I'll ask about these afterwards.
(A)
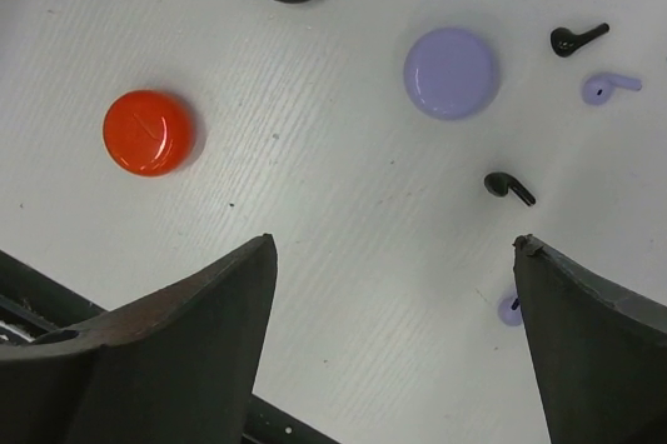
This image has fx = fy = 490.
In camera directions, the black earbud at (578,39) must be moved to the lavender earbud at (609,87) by 0.7 in right, 1.0 in down and 0.2 in forward.
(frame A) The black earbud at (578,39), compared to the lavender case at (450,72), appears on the right side in the image.
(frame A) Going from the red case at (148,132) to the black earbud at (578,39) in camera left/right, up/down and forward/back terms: 9.3 in right, 1.9 in up and 0.3 in back.
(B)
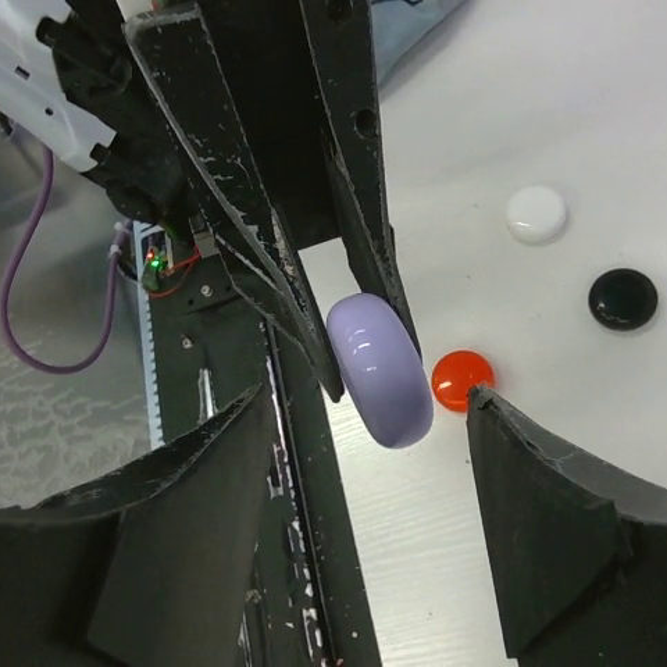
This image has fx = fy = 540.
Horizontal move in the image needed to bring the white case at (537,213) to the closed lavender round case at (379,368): left.
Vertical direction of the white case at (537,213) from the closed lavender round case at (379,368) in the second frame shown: up
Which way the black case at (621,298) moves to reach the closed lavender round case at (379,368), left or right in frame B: left.
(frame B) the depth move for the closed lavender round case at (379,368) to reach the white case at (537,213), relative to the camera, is farther
